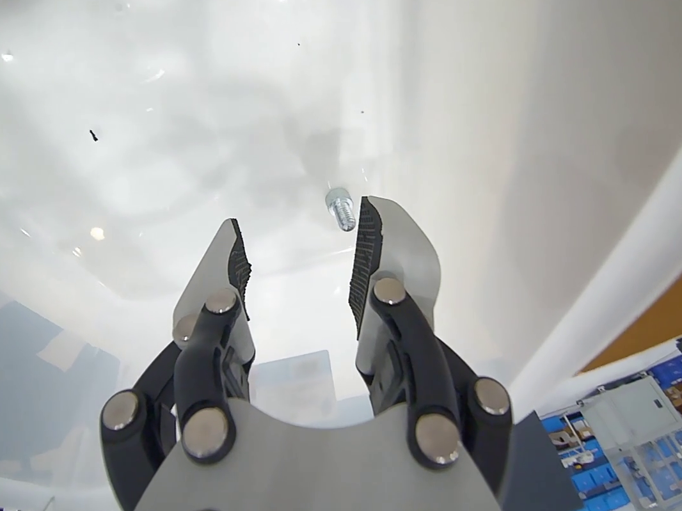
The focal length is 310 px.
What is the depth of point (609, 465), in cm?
397.8
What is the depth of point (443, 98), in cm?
12.5
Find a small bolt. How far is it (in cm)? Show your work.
Pixel: (339, 202)
Edge pixels: (332, 189), (352, 229)
Size in the image = √((352 − 332)² + (229 − 189)²) = 45 px
Real size ≈ 2.3 cm
Distance from the camera = focal length × real size / size in the image = 310 × 2.3 / 45 = 15.8 cm
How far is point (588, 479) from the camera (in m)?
4.135
